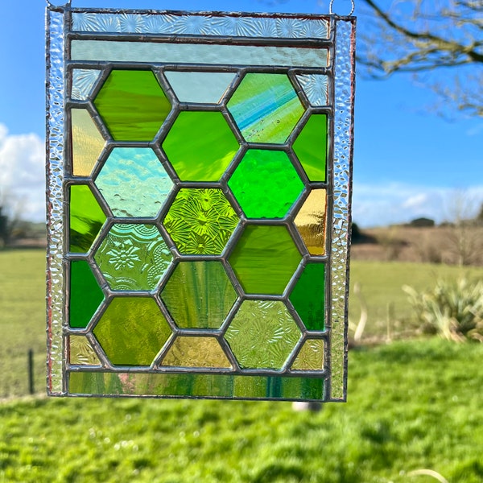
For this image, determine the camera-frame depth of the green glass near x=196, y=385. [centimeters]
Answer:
About 44.6 cm
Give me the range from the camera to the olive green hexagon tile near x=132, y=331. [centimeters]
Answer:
About 44.9 cm
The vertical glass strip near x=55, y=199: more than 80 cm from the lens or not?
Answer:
Nope
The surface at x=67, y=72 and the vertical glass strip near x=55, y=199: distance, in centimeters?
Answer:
About 8.3 cm
